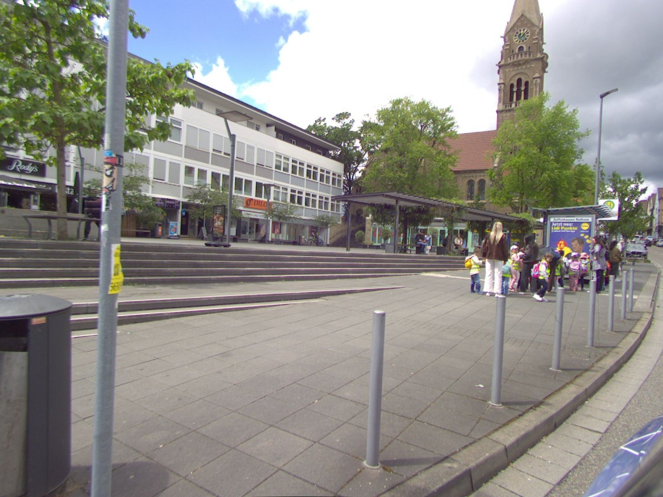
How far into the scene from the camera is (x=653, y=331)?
7.91m

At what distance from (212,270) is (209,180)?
28950 millimetres

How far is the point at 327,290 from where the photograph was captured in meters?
9.25

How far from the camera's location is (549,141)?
46.9m

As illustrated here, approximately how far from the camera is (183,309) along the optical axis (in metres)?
6.50

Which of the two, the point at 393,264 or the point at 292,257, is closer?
the point at 292,257

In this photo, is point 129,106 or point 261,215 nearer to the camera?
point 129,106

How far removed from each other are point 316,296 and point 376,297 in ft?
4.31

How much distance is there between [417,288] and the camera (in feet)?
36.3

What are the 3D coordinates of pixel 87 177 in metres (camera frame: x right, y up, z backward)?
(-16.84, 4.72, -27.28)

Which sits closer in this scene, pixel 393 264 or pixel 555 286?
pixel 555 286

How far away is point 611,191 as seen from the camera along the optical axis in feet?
75.5

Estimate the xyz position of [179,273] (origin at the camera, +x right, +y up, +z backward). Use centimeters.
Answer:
(-339, -54, -898)

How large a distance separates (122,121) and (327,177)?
53493 mm

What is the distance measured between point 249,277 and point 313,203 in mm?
42601

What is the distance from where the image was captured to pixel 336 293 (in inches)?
374

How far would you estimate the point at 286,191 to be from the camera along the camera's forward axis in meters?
46.5

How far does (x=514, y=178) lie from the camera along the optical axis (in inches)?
1823

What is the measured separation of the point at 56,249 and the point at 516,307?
31.2ft

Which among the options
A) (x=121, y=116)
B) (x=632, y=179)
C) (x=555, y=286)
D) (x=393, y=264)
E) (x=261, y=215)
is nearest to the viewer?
(x=121, y=116)

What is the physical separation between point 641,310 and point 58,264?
1224cm

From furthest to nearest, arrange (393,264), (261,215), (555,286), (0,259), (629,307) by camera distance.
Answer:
(261,215)
(393,264)
(555,286)
(629,307)
(0,259)

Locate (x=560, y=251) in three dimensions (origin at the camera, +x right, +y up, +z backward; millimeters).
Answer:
(6307, -75, -11875)
